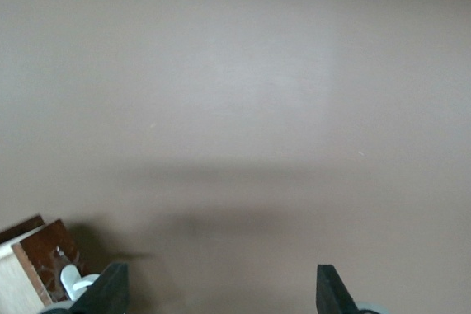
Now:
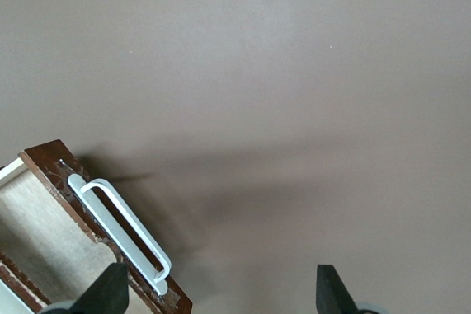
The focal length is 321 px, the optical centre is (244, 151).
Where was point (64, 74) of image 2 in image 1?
[79, 137]
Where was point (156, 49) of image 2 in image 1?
[182, 128]
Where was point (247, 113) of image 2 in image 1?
[265, 208]
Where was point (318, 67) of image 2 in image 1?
[347, 173]
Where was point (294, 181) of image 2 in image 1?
[303, 287]
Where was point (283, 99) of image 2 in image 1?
[305, 200]
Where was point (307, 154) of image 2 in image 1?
[321, 260]
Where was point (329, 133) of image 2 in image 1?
[348, 243]
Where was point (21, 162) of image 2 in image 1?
[10, 251]
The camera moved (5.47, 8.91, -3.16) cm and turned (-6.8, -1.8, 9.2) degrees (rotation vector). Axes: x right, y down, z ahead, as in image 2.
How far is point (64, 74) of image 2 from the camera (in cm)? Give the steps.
Match in image 1: (79, 137)
Lens distortion: small
With the camera's turn undone = (79, 137) rotated by (6.8, 1.8, -9.2) degrees = (87, 125)
Disparity in y = 125 - 74 = 51 px
Pixels from centre = 125 - 151 = -26 px
Depth = (focal length * move down - pixels from centre * move ahead) / disparity = (321 * 8.91 - (-26) * (-3.16)) / 51 = (2860.11 - 82.16) / 51 = 2777.95 / 51 = 54.5 cm
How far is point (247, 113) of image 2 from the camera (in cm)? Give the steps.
Match in image 1: (265, 208)
Lens distortion: small
With the camera's turn undone = (265, 208) rotated by (6.8, 1.8, -9.2) degrees = (281, 165)
Disparity in y = 165 - 113 = 52 px
Pixels from centre = 165 - 151 = 14 px
Depth = (focal length * move down - pixels from centre * move ahead) / disparity = (321 * 8.91 - 14 * (-3.16)) / 52 = (2860.11 - (-44.24)) / 52 = 2904.35 / 52 = 55.9 cm
